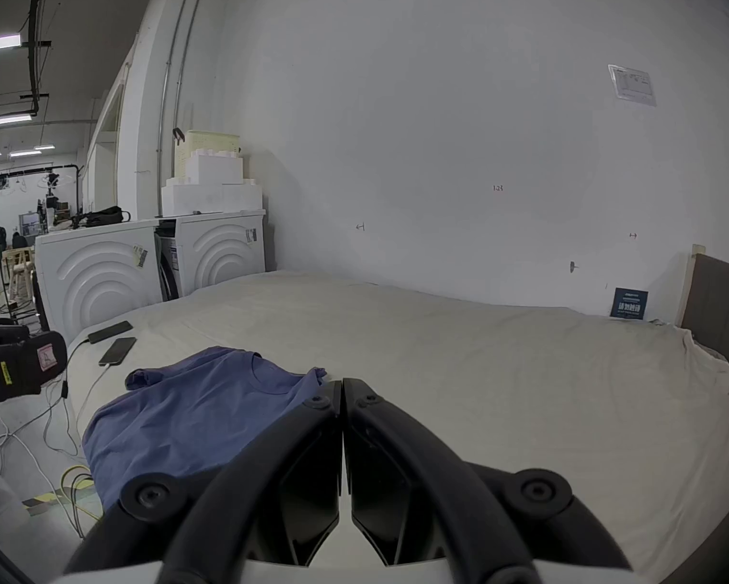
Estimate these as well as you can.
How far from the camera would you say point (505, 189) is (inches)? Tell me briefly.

The camera sees point (505, 189) at a depth of 37.3 inches.

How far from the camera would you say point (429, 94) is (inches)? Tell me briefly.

The camera sees point (429, 94) at a depth of 37.9 inches.

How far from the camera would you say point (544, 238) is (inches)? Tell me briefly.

The camera sees point (544, 238) at a depth of 36.2 inches.

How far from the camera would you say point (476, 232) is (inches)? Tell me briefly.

The camera sees point (476, 232) at a depth of 41.5 inches.

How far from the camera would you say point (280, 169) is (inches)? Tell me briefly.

The camera sees point (280, 169) at a depth of 58.2 inches.

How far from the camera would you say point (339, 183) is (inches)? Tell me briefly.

The camera sees point (339, 183) at a depth of 51.6 inches.

